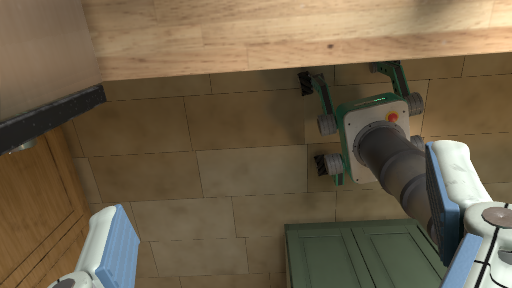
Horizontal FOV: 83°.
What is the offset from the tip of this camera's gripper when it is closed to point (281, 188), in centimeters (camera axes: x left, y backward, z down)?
(-13.9, -151.8, 23.0)

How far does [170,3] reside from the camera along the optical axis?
18.12 inches

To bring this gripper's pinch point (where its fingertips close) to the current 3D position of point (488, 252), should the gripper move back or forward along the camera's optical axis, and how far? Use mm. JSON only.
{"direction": "back", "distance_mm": 61}

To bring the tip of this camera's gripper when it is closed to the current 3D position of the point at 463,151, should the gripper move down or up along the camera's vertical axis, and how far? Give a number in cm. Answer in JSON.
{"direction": "up", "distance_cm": 2.0}

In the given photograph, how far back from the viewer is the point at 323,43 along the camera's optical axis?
0.48 metres

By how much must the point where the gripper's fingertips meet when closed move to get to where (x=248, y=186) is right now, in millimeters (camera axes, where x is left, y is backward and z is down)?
(48, -1518, 218)

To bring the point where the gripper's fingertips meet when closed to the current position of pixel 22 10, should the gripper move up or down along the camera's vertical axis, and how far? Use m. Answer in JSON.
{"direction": "up", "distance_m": 0.178}

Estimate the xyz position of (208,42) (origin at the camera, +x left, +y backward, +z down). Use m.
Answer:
(0.079, -0.482, -0.169)

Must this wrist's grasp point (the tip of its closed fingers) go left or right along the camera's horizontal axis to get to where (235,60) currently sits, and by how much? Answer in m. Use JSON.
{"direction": "left", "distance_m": 0.040}

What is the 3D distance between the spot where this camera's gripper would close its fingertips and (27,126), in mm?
346

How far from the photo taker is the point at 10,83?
1.038 feet

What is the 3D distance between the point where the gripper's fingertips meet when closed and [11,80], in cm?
34.7

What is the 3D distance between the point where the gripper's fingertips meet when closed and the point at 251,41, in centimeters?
40.4

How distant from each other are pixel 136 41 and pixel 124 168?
1286 mm

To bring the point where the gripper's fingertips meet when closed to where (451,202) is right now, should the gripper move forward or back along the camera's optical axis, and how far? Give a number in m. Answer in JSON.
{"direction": "back", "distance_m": 0.045}

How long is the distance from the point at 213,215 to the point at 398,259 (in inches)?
39.57

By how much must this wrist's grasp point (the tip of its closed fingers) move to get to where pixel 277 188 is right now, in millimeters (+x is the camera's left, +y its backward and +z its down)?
(-116, -1519, 230)

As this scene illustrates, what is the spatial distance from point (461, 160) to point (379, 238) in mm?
1638

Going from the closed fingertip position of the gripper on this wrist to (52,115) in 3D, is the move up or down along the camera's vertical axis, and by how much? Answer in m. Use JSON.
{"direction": "up", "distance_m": 0.060}

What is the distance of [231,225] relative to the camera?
1.75 m
